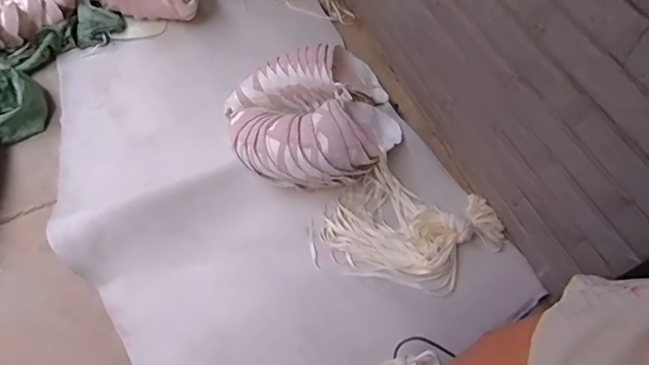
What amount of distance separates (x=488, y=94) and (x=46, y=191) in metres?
1.037

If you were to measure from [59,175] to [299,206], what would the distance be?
0.601m

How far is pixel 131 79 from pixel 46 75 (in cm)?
25.7

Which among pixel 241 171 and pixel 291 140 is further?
pixel 241 171

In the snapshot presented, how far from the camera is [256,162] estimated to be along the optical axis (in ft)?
3.117

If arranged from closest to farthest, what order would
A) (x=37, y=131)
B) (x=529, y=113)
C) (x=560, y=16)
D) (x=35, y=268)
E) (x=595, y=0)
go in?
(x=595, y=0) → (x=560, y=16) → (x=529, y=113) → (x=35, y=268) → (x=37, y=131)

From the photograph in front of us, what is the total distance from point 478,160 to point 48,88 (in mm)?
1166

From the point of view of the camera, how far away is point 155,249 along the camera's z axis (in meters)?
0.963

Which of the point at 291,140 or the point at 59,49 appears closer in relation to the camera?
the point at 291,140

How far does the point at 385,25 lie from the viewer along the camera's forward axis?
110.3 centimetres

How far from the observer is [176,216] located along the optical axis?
0.992 meters

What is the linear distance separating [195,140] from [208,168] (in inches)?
5.19

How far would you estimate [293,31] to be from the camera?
4.183 ft

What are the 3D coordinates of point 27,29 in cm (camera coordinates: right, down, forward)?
(-84.9, -43.8, 127.9)

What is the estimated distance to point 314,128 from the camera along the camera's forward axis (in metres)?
0.896

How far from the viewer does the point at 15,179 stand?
1107 mm

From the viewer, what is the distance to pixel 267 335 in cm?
89.8

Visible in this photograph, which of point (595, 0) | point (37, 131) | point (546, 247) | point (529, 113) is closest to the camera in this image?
point (595, 0)

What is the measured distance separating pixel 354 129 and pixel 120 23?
2.807 feet

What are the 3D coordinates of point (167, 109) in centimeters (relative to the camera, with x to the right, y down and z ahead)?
(-42.5, -19.7, 120.9)

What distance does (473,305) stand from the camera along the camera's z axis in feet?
2.899

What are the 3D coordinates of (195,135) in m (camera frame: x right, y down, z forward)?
(-0.332, -0.122, 1.150)
